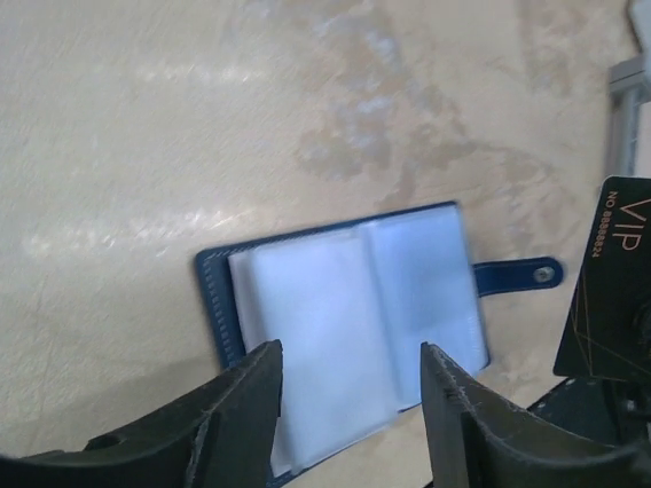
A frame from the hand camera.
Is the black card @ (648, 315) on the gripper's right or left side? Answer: right
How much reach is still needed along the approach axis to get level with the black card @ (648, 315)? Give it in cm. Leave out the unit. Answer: 1.9
